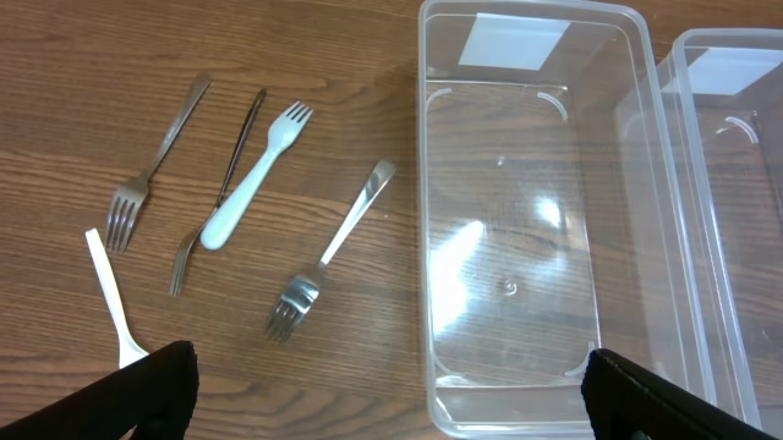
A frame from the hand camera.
lateral offset of the container seen at x=722, y=69 from the gripper fingers (centimeters)? No need to be exact. Number only. Positive means right.
+30
Compare the white plastic fork seen at x=286, y=127 and the metal fork seen at x=300, y=293: which is nearer the fingertips?
metal fork
Exercise: find the lateral displacement from the fingertips to the white utensil handle seen at x=224, y=220. Give it in centimeters. No need to be exact. Number only. Count right as positive.
-15
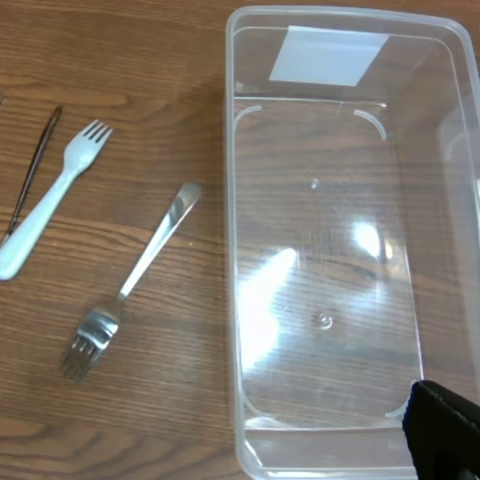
lateral offset of the white plastic fork seen at x=87, y=142 from the gripper fingers (centimeters)? No need to be exact. Number only. Count right as positive.
-10
Exercise: find the lateral displacement from the fingertips to the container seen at x=375, y=284. Give it in centimeters. No need to be exact. Number only. Count right as positive.
+15
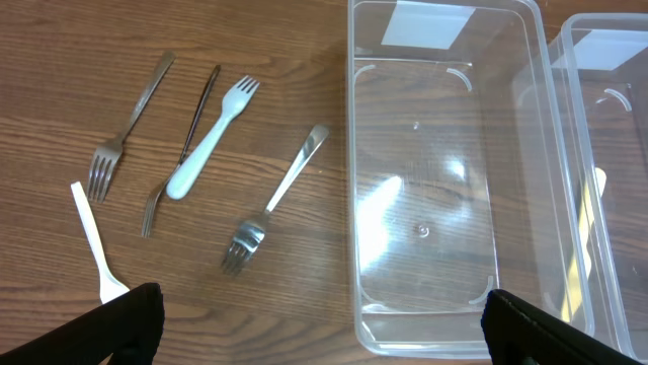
lateral offset of the white utensil handle seen at x=183, y=178 from the gripper fingers (centimeters)? No need to be exact. Number only. Count right as positive.
-15
Exercise: find the lateral displacement from the fingertips to the container seen at x=462, y=213. Give it in centimeters. No need to be exact. Number only. Use signs: + is right.
+15
